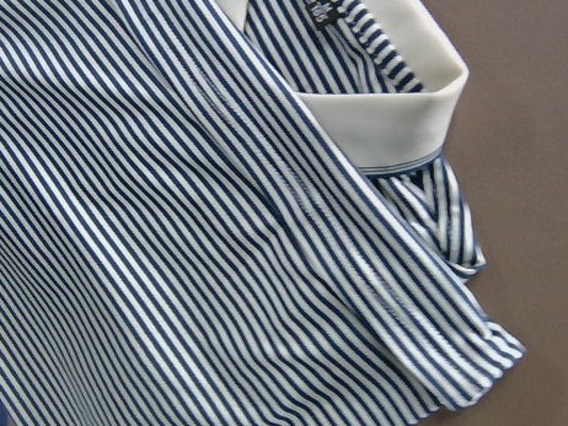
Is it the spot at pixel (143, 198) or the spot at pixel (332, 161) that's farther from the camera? The spot at pixel (143, 198) is deeper.
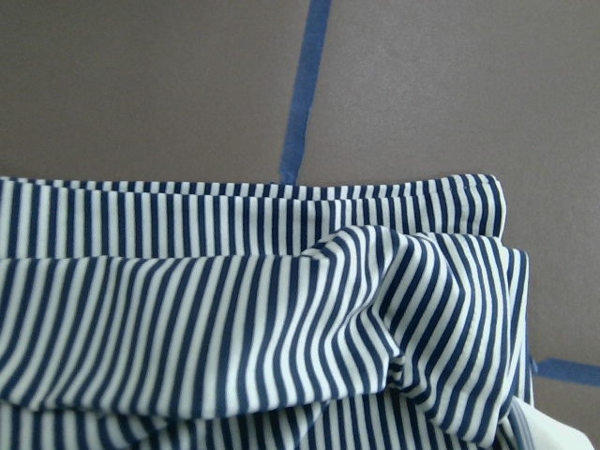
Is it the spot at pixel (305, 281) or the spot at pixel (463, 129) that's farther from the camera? The spot at pixel (463, 129) is deeper.
